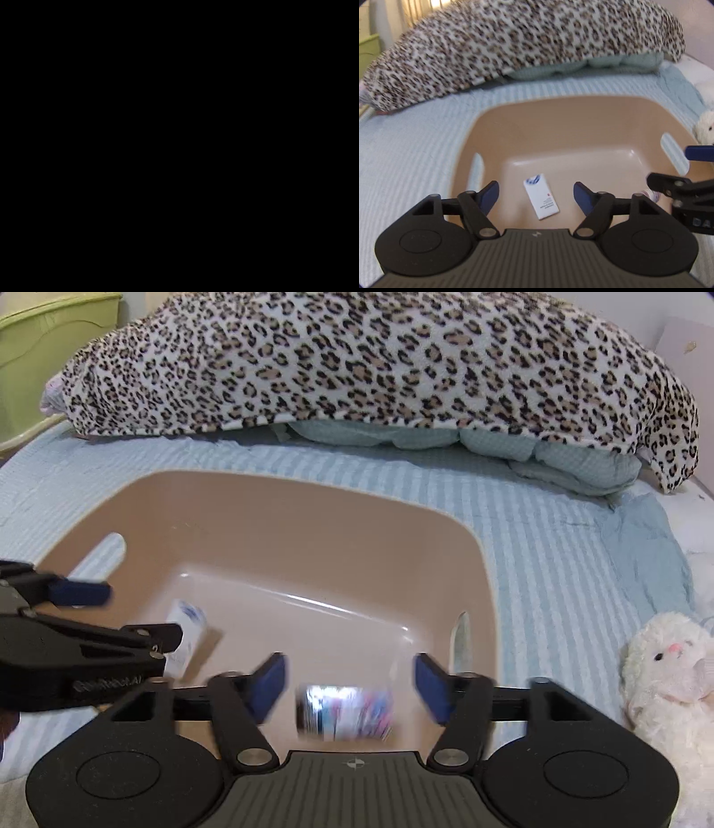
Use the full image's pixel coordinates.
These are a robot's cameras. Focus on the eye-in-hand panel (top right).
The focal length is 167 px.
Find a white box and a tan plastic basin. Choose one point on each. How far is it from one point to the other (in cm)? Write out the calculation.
White box: pixel (541, 199), depth ≈ 23.5 cm
Tan plastic basin: pixel (558, 124), depth ≈ 25.6 cm
Gap across the image ≈ 11.4 cm
Depth gap = 25.6 − 23.5 = 2.1 cm
Straight-line distance = √(gap across the image² + depth gap²) = √(11.4² + 2.1²) = 11.6 cm
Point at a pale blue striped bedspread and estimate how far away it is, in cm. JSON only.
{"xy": [410, 155], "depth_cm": 31.4}
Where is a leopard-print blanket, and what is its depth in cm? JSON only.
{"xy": [528, 44], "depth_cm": 41.6}
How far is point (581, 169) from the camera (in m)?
0.272
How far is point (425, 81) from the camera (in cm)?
44.1
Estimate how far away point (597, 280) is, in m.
0.035
